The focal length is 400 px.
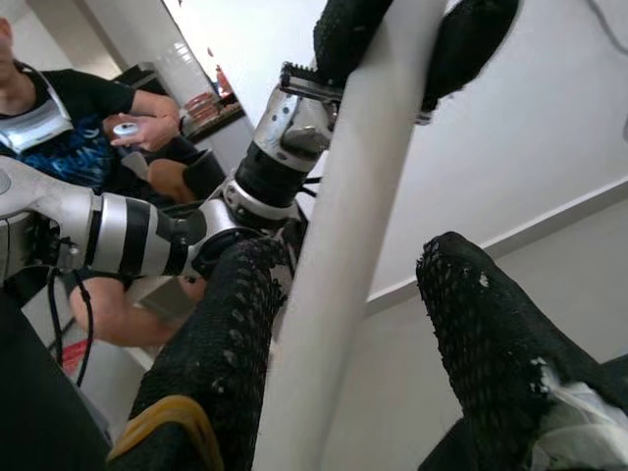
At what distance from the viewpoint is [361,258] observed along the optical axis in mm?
139

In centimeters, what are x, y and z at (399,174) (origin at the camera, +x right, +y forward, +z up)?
(3.2, 14.7, 2.3)

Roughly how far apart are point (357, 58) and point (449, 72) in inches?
1.31

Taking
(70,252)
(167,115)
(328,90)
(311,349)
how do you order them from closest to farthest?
(311,349) < (328,90) < (70,252) < (167,115)

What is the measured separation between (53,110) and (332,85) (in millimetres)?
1099

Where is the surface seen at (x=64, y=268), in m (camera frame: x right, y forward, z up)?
(-0.190, 0.294, -0.025)

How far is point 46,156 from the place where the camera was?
1009 mm

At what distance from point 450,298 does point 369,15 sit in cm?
9.6

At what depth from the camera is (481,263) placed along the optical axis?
8.0 centimetres

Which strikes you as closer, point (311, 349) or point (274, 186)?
point (311, 349)

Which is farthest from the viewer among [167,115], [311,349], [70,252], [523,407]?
[167,115]

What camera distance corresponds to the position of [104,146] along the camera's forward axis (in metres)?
1.03

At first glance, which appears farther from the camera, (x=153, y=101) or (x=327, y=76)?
(x=153, y=101)

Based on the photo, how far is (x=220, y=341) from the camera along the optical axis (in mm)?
63

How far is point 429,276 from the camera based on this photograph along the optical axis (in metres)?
0.09

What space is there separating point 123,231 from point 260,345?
271mm

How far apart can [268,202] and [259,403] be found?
0.27m

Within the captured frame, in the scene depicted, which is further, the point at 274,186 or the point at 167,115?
the point at 167,115

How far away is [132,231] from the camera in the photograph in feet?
1.01

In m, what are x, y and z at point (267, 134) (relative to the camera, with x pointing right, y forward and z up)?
(-0.036, 0.290, 0.074)

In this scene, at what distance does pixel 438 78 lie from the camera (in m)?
0.14

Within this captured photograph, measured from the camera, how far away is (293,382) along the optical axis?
0.386 ft
